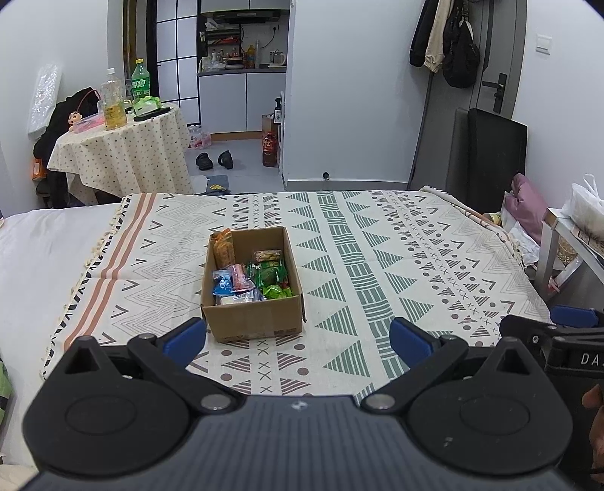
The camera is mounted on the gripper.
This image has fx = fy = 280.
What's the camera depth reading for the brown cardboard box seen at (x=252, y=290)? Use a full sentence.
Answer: From where the picture was taken, the brown cardboard box seen at (x=252, y=290) is about 47.2 cm away.
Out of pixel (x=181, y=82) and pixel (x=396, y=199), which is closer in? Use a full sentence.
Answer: Checking pixel (x=181, y=82) against pixel (x=396, y=199), the one with less depth is pixel (x=396, y=199).
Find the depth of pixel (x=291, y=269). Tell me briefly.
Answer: The distance between the lens and pixel (x=291, y=269) is 49.0 cm.
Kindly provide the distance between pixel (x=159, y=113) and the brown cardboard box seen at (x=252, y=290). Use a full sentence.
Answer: Taking depth into account, pixel (x=159, y=113) and the brown cardboard box seen at (x=252, y=290) are 81.9 cm apart.
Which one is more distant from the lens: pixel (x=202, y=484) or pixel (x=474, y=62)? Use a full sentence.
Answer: When pixel (x=202, y=484) and pixel (x=474, y=62) are compared by camera distance, the farther is pixel (x=474, y=62).
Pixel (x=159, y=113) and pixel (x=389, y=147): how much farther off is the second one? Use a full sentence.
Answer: Pixel (x=389, y=147) is farther from the camera than pixel (x=159, y=113) by 92.4 cm.
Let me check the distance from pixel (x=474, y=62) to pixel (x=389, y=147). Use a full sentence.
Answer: The direct distance between pixel (x=474, y=62) and pixel (x=389, y=147) works out to 88.3 cm.
